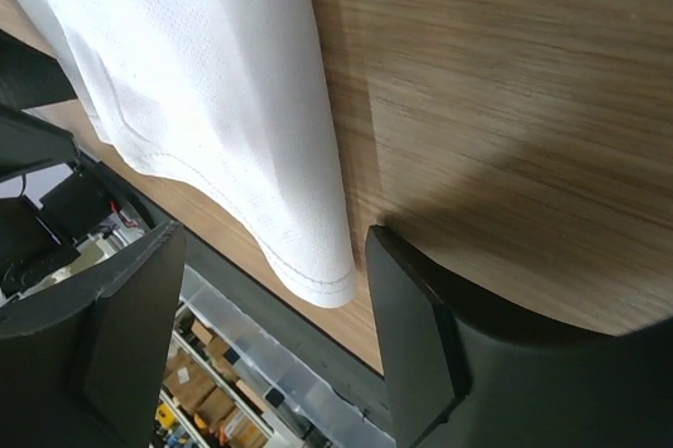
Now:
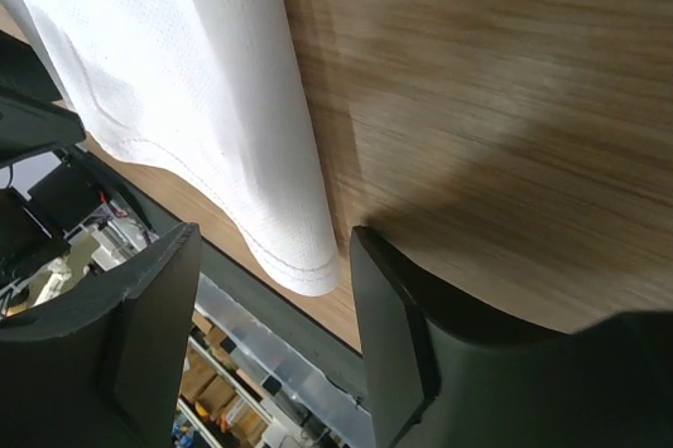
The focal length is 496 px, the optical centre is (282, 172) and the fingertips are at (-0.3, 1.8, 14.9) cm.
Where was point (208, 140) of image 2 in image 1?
[231, 155]
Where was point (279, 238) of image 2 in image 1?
[299, 251]
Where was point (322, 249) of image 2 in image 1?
[340, 263]
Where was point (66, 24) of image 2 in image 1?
[97, 43]
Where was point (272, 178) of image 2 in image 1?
[297, 195]
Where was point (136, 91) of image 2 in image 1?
[162, 107]
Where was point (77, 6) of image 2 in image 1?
[113, 29]
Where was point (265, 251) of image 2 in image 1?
[285, 264]
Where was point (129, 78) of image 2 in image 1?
[155, 95]
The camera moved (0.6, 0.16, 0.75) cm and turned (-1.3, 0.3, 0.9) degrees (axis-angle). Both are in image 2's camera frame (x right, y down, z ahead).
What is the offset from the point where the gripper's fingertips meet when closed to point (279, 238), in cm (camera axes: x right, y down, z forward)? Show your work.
Match in image 1: (299, 251)
Lens distortion: small
Corrected for the turn = (299, 251) rotated by (1.3, -0.3, -0.9) degrees = (297, 239)
Disparity in x = 297 - 279 = 18 px
Pixels from centre = 297 - 282 = 15 px
Depth = (focal length · move right - pixels from centre · move ahead) / disparity = (496 · 0.6 - 15 · 0.75) / 18 = (297.6 - 11.25) / 18 = 286.35 / 18 = 15.9 cm
Right of the camera = (x - centre x) · depth / focal length = (279 - 282) · 15.9 / 496 = -0.1 cm
Down from the camera = (y - centre y) · depth / focal length = (238 - 172) · 15.9 / 496 = 2.1 cm
Offset = (right, down, depth) - fingertips = (-0.1, 2.1, 15.9) - (-0.3, 1.8, 14.9) = (0.2, 0.3, 1.0) cm
Between the fingers? yes
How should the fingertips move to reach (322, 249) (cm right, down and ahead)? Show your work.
Match in image 1: (340, 263)
Lens distortion: small
Corrected for the turn = (340, 263) rotated by (1.3, -0.3, -0.9) degrees = (338, 250)
Disparity in x = 338 - 322 = 16 px
Pixels from centre = 338 - 282 = 56 px
Depth = (focal length · move right - pixels from centre · move ahead) / disparity = (496 · 0.6 - 56 · 0.75) / 16 = (297.6 - 42) / 16 = 255.6 / 16 = 16.0 cm
Right of the camera = (x - centre x) · depth / focal length = (322 - 282) · 16.0 / 496 = 1.3 cm
Down from the camera = (y - centre y) · depth / focal length = (249 - 172) · 16.0 / 496 = 2.5 cm
Offset = (right, down, depth) - fingertips = (1.3, 2.5, 16.0) - (-0.3, 1.8, 14.9) = (1.6, 0.7, 1.1) cm
Between the fingers? maybe
